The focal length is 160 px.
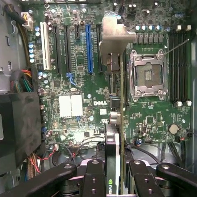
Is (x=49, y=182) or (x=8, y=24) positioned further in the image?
(x=8, y=24)

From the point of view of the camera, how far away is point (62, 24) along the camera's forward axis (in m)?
0.312

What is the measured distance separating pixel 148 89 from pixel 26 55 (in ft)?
0.798

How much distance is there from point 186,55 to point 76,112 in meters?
0.250

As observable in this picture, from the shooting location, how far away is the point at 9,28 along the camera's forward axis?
26.4cm

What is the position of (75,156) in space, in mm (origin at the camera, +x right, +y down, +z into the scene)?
(-46, 119, 330)

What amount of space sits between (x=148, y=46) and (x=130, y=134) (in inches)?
7.17

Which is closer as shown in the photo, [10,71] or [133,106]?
[10,71]

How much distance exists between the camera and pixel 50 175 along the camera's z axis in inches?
3.47

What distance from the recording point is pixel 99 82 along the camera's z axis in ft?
1.058

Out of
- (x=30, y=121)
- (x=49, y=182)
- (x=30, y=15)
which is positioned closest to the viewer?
(x=49, y=182)

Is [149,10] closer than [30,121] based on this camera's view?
No

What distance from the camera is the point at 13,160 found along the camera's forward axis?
20.9 centimetres

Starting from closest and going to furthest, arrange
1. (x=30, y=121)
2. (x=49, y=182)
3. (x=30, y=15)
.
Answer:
(x=49, y=182)
(x=30, y=121)
(x=30, y=15)

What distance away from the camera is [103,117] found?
1.078 feet

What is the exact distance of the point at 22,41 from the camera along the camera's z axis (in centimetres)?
30.6

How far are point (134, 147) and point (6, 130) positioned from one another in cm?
22.9

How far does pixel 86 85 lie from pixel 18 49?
0.134 m

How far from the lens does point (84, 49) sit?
317 mm

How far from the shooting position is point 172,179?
90 mm

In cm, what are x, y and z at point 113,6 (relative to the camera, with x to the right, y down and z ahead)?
(2.9, -17.6, 30.7)

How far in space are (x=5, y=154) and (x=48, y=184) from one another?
151 mm

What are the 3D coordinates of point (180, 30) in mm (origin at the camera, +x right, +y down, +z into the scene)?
(159, -132, 307)
